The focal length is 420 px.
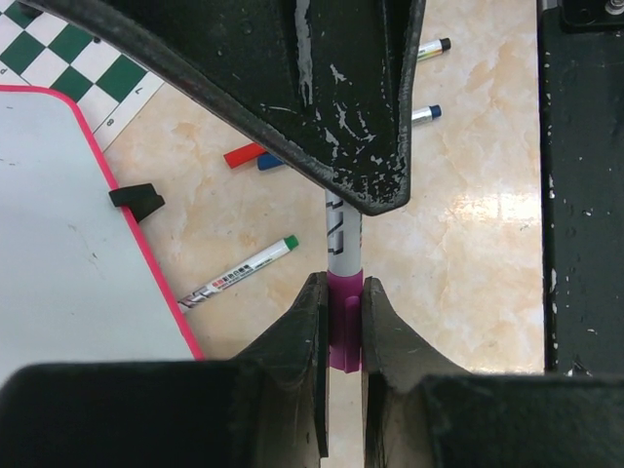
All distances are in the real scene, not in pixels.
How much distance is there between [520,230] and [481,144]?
68 mm

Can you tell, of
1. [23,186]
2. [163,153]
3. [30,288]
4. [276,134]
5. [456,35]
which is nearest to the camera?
[276,134]

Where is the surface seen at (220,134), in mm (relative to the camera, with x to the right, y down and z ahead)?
(-73, -81, 348)

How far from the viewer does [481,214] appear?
11.20 inches

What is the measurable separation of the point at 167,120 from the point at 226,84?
319mm

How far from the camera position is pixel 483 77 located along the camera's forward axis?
0.31 metres

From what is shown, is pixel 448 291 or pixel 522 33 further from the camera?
pixel 522 33

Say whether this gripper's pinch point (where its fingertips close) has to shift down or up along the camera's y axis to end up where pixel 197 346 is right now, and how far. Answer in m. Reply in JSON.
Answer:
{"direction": "down", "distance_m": 0.056}

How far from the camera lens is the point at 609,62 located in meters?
0.28

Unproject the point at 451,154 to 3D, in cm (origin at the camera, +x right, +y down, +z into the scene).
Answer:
(10.2, -5.8, 29.9)

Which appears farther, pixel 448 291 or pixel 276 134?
pixel 448 291

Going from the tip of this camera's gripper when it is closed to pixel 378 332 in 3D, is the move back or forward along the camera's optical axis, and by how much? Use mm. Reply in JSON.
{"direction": "back", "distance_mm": 53}

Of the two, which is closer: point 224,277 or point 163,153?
point 224,277

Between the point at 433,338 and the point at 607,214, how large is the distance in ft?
0.47

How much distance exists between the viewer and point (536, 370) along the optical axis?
253 millimetres

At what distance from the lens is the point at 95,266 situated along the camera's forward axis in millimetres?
288

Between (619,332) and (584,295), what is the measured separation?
2.9 centimetres

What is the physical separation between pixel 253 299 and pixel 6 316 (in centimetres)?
14.2

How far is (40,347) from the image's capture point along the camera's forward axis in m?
0.25

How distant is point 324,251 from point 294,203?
0.144 ft

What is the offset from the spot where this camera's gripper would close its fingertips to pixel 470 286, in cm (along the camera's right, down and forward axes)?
(9.4, 1.6, 12.6)

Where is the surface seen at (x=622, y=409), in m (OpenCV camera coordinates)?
(0.025, 0.014, 0.032)

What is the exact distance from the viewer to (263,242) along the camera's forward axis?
317mm

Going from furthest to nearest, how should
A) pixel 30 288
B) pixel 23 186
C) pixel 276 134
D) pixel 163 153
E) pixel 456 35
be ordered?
pixel 163 153, pixel 456 35, pixel 23 186, pixel 30 288, pixel 276 134

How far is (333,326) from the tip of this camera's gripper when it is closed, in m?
0.02

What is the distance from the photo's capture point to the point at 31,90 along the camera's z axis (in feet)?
1.14

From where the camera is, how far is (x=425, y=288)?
28.1 cm
